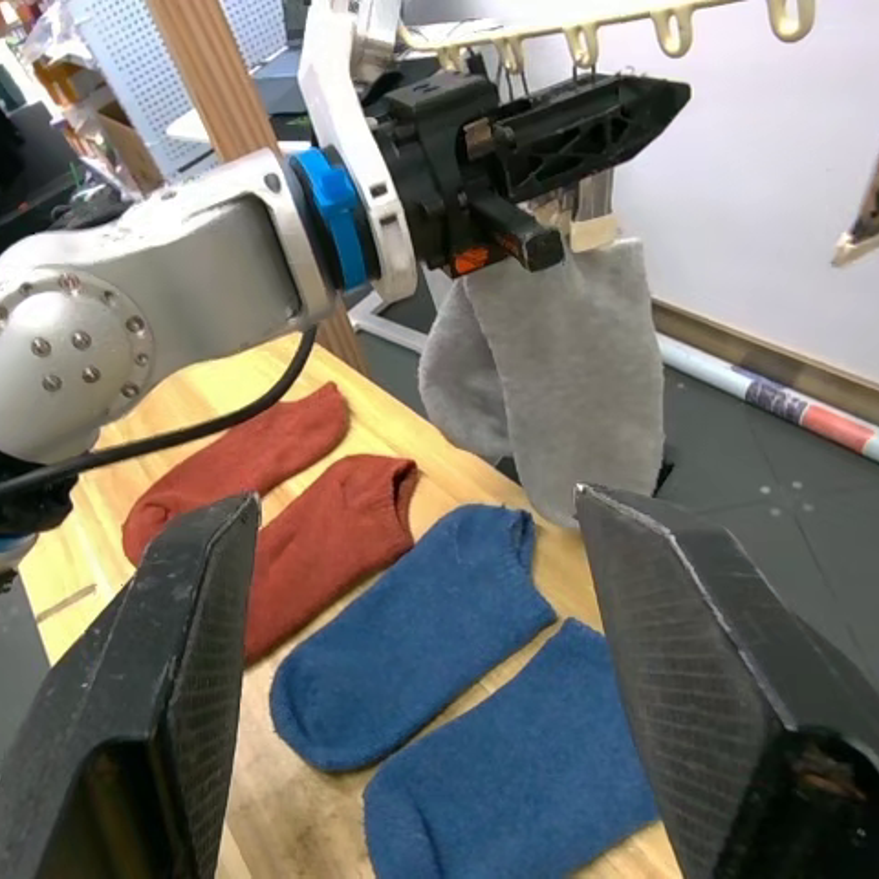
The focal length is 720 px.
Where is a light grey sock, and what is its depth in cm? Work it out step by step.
Pixel: (566, 328)
Opposite edges: (504, 399), (662, 370)
Size in the image = √((662 − 504)² + (399 − 370)²) = 161 px
True size ≈ 7.9 cm
Distance from the camera = focal length × true size / size in the image = 720 × 7.9 / 161 = 35.3 cm
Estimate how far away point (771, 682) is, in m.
0.060
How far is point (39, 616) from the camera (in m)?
0.485
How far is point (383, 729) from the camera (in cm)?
36.1
